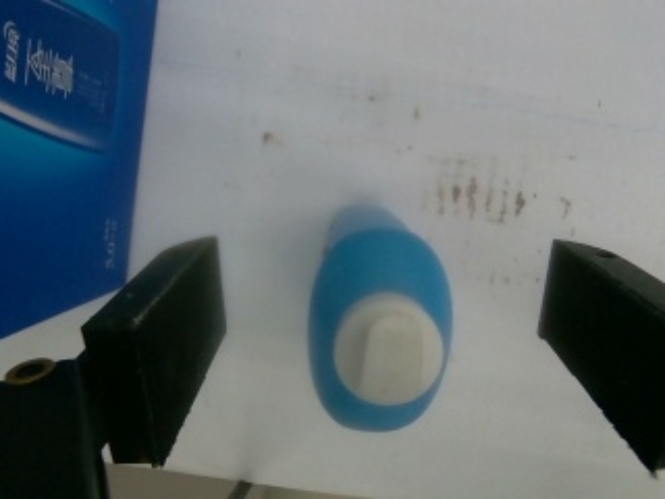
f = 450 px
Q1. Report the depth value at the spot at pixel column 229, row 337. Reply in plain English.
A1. Estimated at 32.7 centimeters.

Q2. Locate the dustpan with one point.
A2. I can't tell, because I don't see any dustpan.

